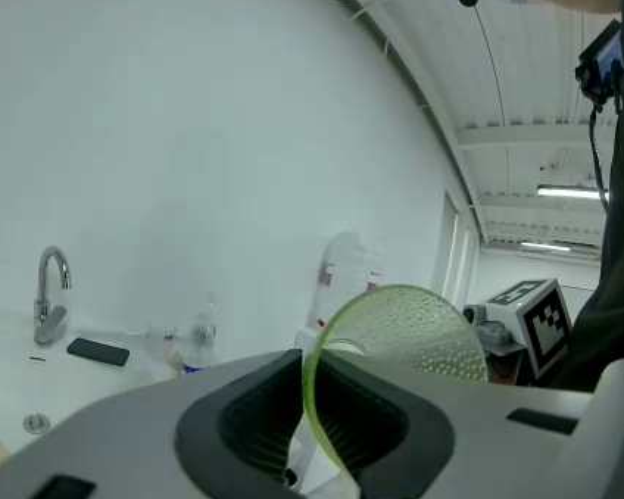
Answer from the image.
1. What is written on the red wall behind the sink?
The wall is white, not red.
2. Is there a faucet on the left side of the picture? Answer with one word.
Yes
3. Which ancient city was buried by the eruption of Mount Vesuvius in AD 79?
The Roman city of Pompeii was buried by the eruption.
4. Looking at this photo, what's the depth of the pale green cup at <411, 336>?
That's 13.4 centimetres.
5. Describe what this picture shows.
A gripper with dark fingers holds a translucent greenish cup covered in droplets, with a sink, clear bottles and a box with black-and-white markers in the room behind it.
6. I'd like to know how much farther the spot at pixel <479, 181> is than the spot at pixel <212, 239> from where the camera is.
229.2 centimetres behind.
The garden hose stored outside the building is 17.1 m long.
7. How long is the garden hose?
17.1 m
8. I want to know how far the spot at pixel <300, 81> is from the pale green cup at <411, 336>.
108.9 centimetres or so.
